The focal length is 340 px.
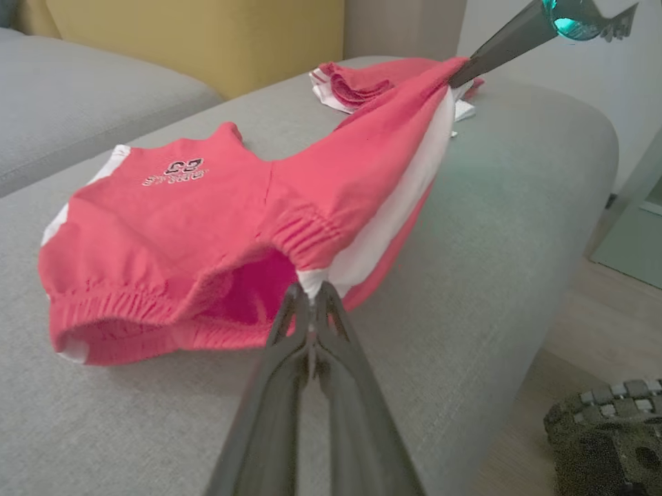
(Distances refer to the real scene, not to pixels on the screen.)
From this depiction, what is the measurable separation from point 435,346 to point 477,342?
34 millimetres

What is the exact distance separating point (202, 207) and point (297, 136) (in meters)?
0.169

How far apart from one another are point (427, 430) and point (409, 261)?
0.123 meters

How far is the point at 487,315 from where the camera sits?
0.255m

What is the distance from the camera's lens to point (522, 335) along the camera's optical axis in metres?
0.251

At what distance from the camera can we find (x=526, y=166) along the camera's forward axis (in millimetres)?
383

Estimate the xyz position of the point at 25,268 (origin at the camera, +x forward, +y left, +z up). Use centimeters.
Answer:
(24.6, 24.2, -1.6)

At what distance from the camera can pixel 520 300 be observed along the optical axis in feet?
0.883

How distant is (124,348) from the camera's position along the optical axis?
183mm

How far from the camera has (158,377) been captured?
19.1 centimetres

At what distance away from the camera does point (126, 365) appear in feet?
0.634

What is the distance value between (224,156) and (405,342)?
249 millimetres

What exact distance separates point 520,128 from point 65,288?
0.502m

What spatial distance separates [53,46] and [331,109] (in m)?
1.027

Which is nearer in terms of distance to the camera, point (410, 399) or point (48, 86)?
point (410, 399)

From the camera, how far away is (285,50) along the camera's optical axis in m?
0.695

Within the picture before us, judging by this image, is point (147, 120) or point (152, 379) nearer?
point (152, 379)

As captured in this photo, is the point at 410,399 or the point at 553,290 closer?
the point at 410,399

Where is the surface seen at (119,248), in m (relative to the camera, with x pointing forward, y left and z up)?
(0.197, 0.129, 0.000)

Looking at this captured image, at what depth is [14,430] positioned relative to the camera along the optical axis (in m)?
0.164

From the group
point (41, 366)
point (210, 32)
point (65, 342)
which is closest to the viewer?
point (65, 342)

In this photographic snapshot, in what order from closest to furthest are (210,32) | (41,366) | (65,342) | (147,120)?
(65,342)
(41,366)
(147,120)
(210,32)

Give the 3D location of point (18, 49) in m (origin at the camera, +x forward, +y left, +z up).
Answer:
(0.898, 0.900, 0.577)
